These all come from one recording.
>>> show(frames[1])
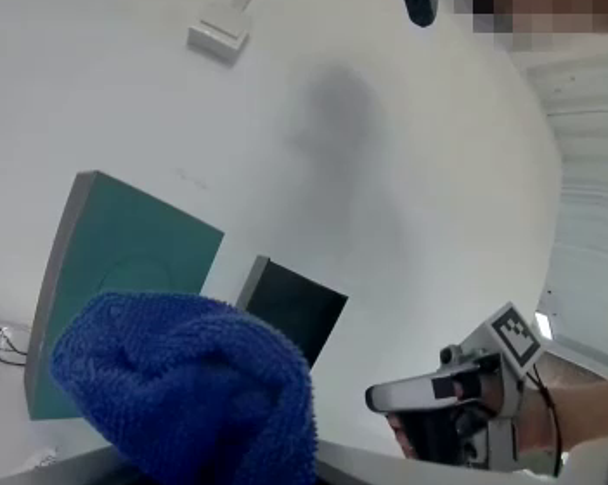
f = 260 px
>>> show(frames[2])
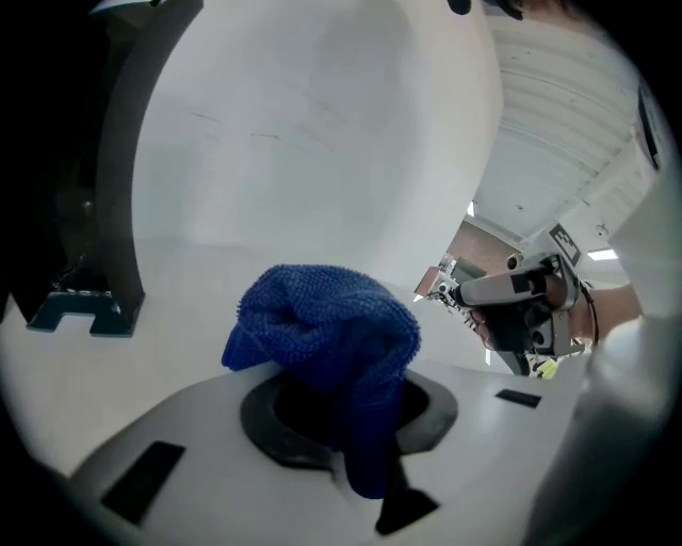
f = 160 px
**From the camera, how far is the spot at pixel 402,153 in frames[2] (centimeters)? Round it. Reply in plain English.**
About 33 cm.

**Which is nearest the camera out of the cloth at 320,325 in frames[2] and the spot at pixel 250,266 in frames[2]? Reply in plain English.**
That's the cloth at 320,325 in frames[2].

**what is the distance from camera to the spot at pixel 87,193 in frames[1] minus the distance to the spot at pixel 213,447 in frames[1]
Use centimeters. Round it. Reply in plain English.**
It's 9 cm deeper.

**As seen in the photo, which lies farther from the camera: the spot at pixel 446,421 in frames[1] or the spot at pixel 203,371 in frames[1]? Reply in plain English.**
The spot at pixel 446,421 in frames[1] is more distant.

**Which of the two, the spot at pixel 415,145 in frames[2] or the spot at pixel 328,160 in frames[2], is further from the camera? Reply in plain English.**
The spot at pixel 415,145 in frames[2] is further away.

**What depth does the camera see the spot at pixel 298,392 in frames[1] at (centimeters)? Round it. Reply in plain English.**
Estimated at 6 cm.

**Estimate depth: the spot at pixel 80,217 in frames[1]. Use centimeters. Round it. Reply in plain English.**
Maybe 14 cm.

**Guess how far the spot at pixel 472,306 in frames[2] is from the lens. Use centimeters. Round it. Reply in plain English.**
The depth is 14 cm.

